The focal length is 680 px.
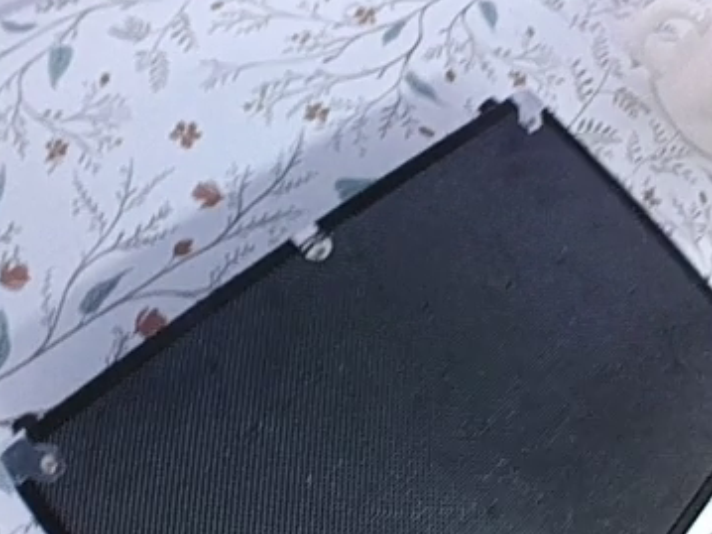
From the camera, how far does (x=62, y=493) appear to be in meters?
0.21

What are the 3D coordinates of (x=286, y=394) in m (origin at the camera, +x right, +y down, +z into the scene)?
(-0.025, 0.046, 0.243)

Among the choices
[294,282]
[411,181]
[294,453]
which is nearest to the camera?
[294,453]

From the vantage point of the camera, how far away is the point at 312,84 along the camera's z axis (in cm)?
38.4

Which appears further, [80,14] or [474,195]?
[80,14]

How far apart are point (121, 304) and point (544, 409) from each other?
19.6cm

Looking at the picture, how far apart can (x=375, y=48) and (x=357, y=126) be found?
2.51 inches

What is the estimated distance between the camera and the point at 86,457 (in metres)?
0.22

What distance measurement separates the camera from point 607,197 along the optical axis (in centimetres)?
31.2

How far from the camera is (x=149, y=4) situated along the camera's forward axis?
0.39 meters

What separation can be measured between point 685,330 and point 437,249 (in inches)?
4.92

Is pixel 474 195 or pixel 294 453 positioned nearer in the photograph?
pixel 294 453

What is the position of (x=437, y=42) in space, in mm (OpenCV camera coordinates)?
(51, -145, 418)

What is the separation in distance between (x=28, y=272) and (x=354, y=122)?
193mm

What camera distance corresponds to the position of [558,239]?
295mm

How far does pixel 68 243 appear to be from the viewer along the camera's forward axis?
1.031ft

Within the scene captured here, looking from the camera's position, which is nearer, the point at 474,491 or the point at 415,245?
the point at 474,491

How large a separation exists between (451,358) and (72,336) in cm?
17.3

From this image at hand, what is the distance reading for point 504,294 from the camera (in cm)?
27.7

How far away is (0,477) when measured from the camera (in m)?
0.26

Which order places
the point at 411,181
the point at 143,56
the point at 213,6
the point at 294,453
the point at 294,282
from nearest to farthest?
the point at 294,453 → the point at 294,282 → the point at 411,181 → the point at 143,56 → the point at 213,6

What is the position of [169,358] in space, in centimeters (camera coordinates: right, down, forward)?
(-6.8, 3.3, 23.9)

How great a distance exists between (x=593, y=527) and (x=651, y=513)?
0.03m
